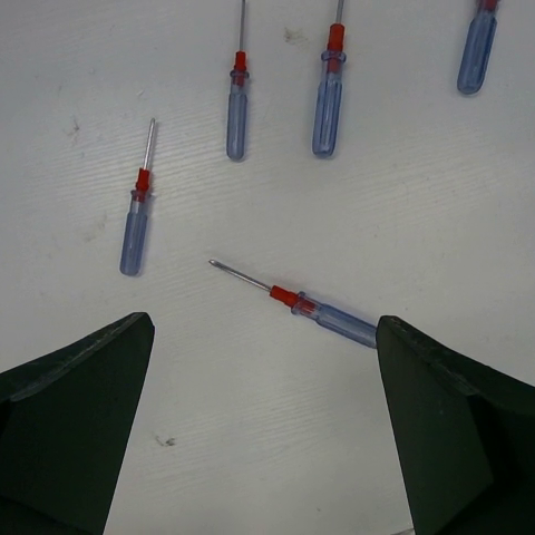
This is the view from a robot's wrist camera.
To bring the small screwdriver at pixel [331, 318] to the blue screwdriver at pixel [479, 39], is the motion to the right or to the left in the image?
=> right
Looking at the frame, which way is the blue screwdriver at pixel [479, 39] from the small screwdriver at pixel [331, 318], up or down?
=> up
